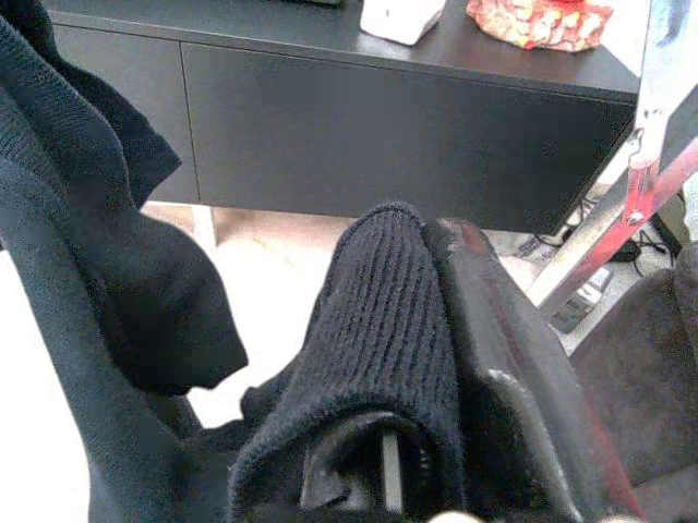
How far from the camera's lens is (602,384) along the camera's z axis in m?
0.630

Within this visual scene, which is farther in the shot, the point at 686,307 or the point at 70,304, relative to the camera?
the point at 686,307

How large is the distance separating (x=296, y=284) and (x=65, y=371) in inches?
35.71

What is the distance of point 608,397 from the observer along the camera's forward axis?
61.7 centimetres

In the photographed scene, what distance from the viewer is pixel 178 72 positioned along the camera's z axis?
0.629 m

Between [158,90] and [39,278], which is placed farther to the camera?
[158,90]

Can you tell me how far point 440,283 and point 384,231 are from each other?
1.3cm

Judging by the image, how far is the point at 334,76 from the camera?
64.4 cm

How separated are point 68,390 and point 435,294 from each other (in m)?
0.081

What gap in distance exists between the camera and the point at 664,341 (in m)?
0.536

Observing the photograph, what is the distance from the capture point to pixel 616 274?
1.151 m

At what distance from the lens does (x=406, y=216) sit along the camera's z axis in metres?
0.081

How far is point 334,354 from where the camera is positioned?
5.7 cm

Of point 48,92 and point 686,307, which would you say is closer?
point 48,92

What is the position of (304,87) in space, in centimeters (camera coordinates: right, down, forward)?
(-6.5, -24.4, 65.3)

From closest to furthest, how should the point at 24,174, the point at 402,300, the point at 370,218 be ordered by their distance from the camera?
the point at 402,300 < the point at 370,218 < the point at 24,174

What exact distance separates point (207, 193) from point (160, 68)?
0.762 ft

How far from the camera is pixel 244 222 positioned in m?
1.100

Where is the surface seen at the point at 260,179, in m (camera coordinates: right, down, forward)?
(-0.156, -0.129, 0.777)

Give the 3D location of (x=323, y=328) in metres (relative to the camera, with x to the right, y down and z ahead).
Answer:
(-0.004, 0.011, 0.062)

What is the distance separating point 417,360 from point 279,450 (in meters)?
0.022

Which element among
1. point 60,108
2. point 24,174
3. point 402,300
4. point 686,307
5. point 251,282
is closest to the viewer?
point 402,300
